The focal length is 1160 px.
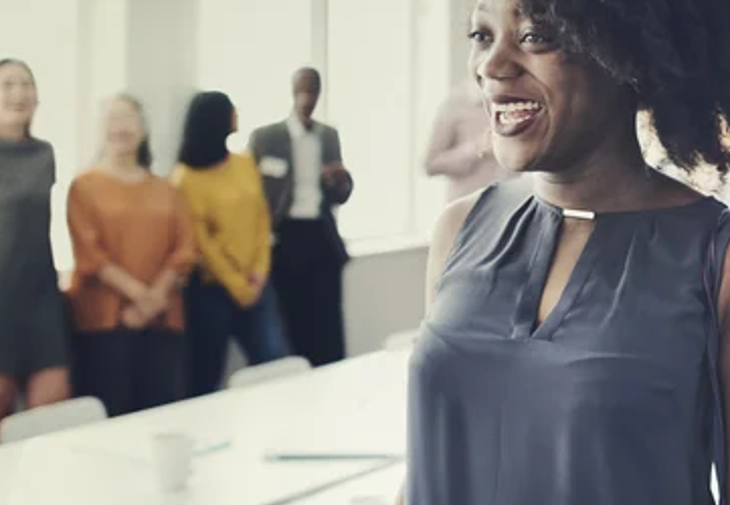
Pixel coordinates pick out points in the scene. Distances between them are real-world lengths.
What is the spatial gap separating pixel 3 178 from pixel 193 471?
4.86 ft

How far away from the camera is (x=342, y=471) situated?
266 centimetres

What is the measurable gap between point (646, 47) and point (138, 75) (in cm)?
300

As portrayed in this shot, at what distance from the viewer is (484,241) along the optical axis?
1.40 meters

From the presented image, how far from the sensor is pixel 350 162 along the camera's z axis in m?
3.94

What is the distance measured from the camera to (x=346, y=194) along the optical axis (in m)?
3.79

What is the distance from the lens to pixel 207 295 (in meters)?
4.05

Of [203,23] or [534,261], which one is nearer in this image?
[534,261]

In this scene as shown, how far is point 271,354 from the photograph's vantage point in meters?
4.00

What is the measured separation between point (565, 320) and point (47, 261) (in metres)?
2.77

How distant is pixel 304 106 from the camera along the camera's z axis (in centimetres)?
389

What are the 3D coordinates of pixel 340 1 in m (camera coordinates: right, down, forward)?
(-0.08, -0.90, 4.23)

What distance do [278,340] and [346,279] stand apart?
0.38m

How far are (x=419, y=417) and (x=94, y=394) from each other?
2662 millimetres

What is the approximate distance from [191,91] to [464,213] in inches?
109

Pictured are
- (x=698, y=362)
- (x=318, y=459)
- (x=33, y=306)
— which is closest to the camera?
(x=698, y=362)

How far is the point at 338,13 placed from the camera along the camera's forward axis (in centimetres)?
425

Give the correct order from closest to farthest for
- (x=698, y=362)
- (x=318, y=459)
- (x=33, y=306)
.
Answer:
(x=698, y=362), (x=318, y=459), (x=33, y=306)

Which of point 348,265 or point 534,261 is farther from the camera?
point 348,265

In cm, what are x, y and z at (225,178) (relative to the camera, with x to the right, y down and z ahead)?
(-46, -24, 394)

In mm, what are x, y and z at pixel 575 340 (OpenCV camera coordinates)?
(224, 94, 1226)

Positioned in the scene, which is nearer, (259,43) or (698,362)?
(698,362)

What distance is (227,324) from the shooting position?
4.05 metres
